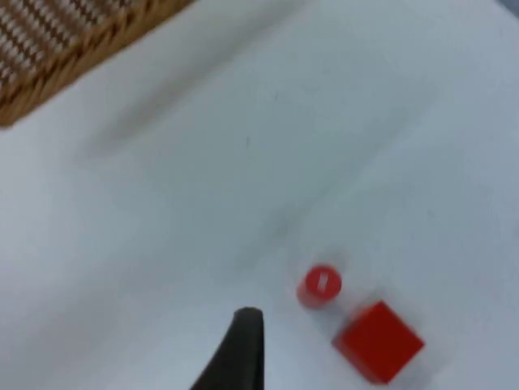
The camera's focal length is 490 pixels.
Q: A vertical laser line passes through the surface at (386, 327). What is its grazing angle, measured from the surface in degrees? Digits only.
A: 89
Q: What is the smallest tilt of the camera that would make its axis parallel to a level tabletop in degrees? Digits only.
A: 70
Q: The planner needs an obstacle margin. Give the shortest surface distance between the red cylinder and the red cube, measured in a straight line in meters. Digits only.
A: 0.023
